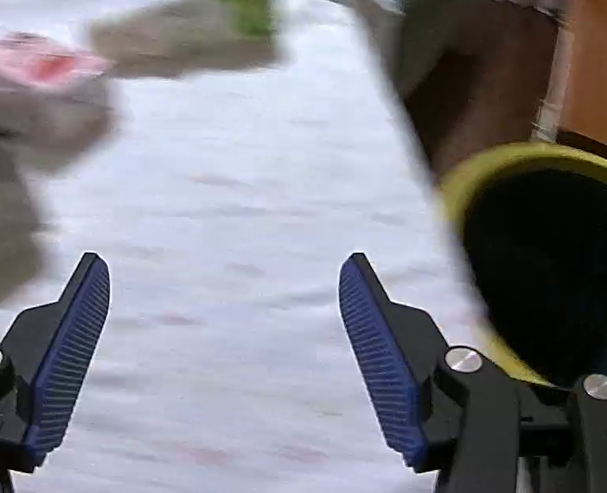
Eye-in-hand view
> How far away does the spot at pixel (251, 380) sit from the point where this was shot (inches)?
7.2
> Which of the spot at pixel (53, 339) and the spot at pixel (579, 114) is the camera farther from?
spot at pixel (579, 114)
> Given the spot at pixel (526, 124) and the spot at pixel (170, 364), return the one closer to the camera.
spot at pixel (170, 364)
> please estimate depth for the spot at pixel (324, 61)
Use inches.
13.6
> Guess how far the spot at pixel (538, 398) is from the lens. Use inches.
3.2
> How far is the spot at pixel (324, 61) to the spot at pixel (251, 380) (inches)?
9.9
